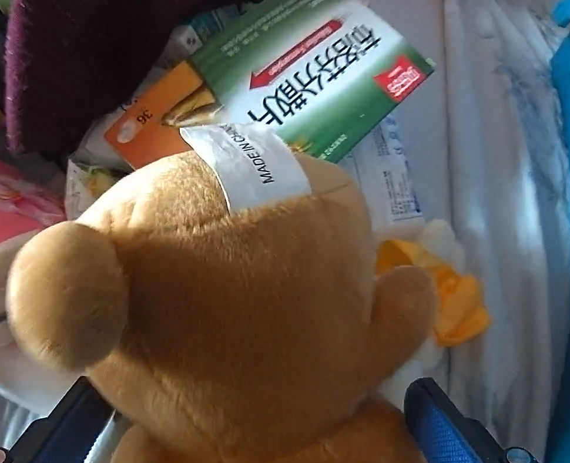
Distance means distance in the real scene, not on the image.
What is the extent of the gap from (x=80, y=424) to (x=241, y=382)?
4.8cm

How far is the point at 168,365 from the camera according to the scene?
0.073 meters

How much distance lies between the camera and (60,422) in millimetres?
68

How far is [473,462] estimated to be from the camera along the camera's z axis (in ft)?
0.201

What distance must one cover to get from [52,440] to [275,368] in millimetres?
57

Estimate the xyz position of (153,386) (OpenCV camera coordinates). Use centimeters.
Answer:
(-3.0, 3.5, 7.4)

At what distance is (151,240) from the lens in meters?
0.071

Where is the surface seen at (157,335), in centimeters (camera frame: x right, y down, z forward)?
(-2.8, 2.2, 7.3)

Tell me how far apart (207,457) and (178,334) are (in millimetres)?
35

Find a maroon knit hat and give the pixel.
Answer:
[104,2]

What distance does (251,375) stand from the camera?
75mm

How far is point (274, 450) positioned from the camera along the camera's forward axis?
7.8cm

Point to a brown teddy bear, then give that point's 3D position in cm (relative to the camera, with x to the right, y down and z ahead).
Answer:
(240, 342), at (-0.9, 2.3, 7.4)

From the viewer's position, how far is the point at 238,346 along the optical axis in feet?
0.242

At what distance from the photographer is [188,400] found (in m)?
0.074
